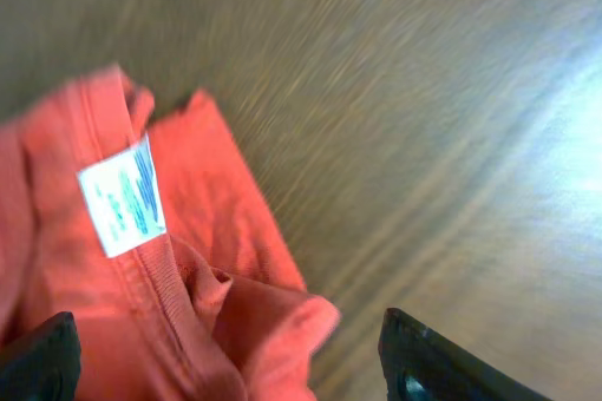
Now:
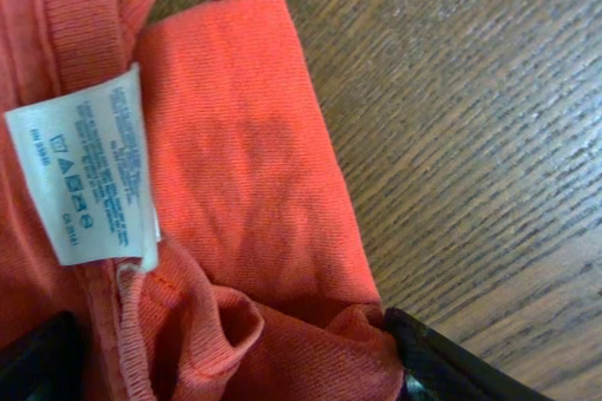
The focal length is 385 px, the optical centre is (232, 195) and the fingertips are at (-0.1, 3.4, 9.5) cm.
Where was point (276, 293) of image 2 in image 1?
[237, 267]
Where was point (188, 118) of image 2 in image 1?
[172, 176]
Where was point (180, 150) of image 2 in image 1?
[170, 193]
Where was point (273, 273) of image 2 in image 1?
[232, 258]
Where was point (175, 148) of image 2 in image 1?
[167, 191]
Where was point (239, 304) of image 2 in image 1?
[217, 271]
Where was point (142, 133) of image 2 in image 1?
[153, 174]
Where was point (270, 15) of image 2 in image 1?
[211, 117]
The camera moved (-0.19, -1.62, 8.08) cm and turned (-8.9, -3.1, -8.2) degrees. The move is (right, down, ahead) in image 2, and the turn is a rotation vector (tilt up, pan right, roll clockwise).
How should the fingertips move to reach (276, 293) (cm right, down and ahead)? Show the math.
Match in image 1: (237, 267)
Lens distortion: small
Corrected for the turn = (237, 267) rotated by (8.9, 3.1, 8.2) degrees = (252, 208)
Shift in y = 208 − 293 = -85 px
Pixels from centre = 208 − 195 = 13 px
Depth = (focal length × move down − pixels from centre × move ahead) ÷ shift = (385 × (-1.62) − 13 × 8.08) ÷ (-85) = (-623.7 − 105.04) ÷ (-85) = -728.74 ÷ (-85) = 8.6 cm
Right of the camera = (x − centre x) × depth ÷ focal length = (276 − 232) × 8.6 ÷ 385 = 1.0 cm
Down from the camera = (y − centre y) × depth ÷ focal length = (293 − 195) × 8.6 ÷ 385 = 2.2 cm
From the fingertips = (right, down, depth) − fingertips = (1.0, 2.2, 8.6) − (-0.1, 3.4, 9.5) = (1.1, -1.2, -0.9) cm
If I closed now, would that point be between the fingertips? maybe
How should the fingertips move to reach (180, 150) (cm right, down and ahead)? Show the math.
Match in image 1: (170, 193)
Lens distortion: small, but the point shifts too little to triangulate reliably
Depth by eye ≈ 9.2 cm
Right of the camera = (x − centre x) × depth ÷ focal length = (180 − 232) × 9.2 ÷ 385 = -1.2 cm
Down from the camera = (y − centre y) × depth ÷ focal length = (150 − 195) × 9.2 ÷ 385 = -1.1 cm
From the fingertips = (right, down, depth) − fingertips = (-1.2, -1.1, 9.2) − (-0.1, 3.4, 9.5) = (-1.1, -4.5, -0.3) cm
If I closed now, would that point be between the fingertips? no
